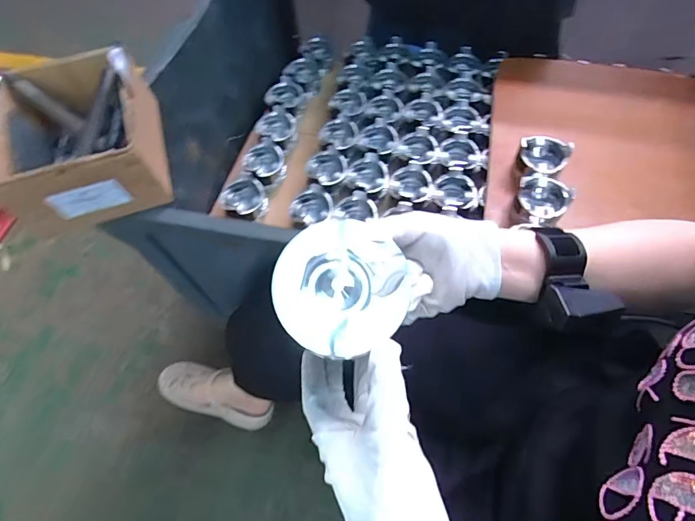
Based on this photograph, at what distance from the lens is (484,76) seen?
3.149ft

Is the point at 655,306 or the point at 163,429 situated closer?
the point at 655,306

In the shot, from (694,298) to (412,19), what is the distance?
89.5cm

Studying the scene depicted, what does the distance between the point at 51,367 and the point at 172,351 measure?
0.950 feet

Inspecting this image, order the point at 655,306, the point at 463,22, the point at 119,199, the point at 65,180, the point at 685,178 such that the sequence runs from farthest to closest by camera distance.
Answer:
the point at 463,22 → the point at 685,178 → the point at 119,199 → the point at 65,180 → the point at 655,306

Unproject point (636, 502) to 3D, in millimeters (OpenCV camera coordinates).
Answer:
(154, 128, 219)

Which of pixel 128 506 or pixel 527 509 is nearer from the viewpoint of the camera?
pixel 527 509

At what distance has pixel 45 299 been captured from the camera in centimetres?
124.2

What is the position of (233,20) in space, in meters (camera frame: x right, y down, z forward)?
(-0.237, -0.507, 0.844)

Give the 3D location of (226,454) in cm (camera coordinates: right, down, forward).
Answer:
(-29.3, 46.8, 105.5)

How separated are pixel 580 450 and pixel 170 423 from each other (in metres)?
0.985

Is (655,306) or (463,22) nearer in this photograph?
(655,306)

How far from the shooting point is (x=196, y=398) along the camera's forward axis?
853 millimetres

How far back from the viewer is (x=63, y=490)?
99.9cm

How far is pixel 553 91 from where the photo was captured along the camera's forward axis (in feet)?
2.840

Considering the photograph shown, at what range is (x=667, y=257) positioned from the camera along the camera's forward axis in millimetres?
343

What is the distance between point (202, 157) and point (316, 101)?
0.339 m

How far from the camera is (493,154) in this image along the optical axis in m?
0.836

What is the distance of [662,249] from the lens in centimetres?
34.5

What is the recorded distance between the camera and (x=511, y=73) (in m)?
0.892

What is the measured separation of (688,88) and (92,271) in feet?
5.425

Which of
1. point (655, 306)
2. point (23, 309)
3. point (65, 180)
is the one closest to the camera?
point (655, 306)

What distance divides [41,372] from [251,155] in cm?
81.5
